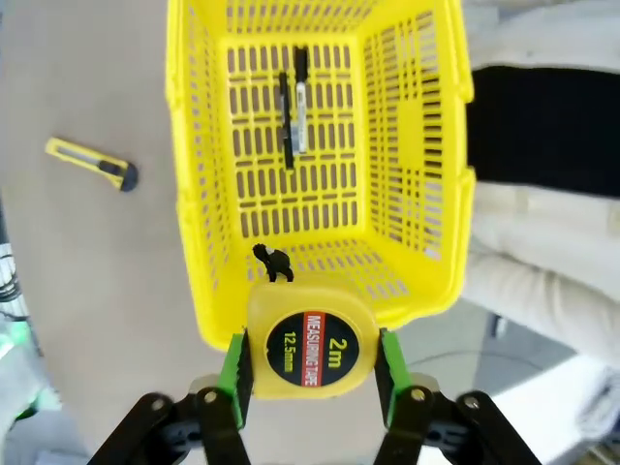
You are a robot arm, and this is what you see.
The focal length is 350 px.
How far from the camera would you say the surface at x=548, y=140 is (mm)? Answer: 298 mm.
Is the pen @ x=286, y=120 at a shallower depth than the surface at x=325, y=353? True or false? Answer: False.
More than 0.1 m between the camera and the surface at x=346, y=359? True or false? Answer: True.
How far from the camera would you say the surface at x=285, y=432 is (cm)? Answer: 57.7 cm.
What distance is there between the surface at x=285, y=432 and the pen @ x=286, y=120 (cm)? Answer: 52.6 cm.
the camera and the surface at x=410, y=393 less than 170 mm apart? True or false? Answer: True.
